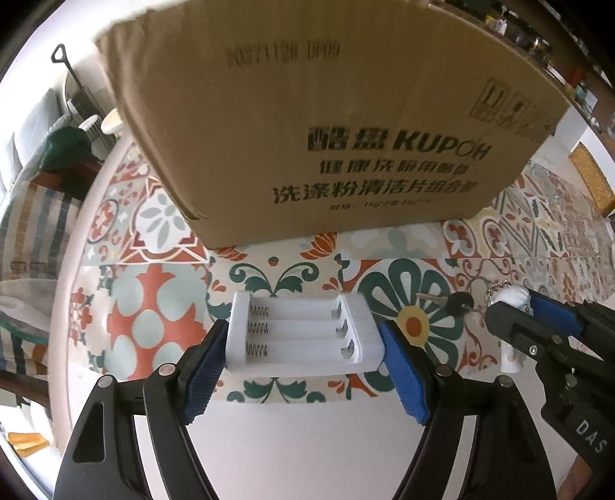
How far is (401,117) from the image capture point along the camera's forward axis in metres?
0.077

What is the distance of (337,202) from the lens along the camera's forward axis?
13.0cm

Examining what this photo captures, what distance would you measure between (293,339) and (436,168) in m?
0.120

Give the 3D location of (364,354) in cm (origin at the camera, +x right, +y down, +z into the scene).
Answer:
(2.8, 4.3, 10.2)

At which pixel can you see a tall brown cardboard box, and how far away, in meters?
(327, 127), 0.080 meters

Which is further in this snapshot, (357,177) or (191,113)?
(357,177)

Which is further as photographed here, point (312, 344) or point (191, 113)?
point (312, 344)

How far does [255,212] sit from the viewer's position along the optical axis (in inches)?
4.97

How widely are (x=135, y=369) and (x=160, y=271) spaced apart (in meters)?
0.077

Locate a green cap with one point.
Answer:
(65,148)

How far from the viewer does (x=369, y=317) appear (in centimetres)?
11.7

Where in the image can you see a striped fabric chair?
[27, 231]

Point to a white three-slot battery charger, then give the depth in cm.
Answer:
[304,339], 11.4 cm

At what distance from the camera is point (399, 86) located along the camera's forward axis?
6.2 cm

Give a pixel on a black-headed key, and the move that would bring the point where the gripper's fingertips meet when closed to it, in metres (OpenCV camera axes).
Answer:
(457, 302), offset (0.113, -0.004, 0.016)

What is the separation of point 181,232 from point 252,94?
13.7cm

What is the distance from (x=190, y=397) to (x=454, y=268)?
19.1cm

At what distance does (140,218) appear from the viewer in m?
0.172

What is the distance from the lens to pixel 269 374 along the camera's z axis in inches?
4.06

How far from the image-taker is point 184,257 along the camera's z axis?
15.9cm

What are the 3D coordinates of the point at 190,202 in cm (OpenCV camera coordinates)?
(-5.7, -2.9, 10.5)

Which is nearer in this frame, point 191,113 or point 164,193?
point 191,113
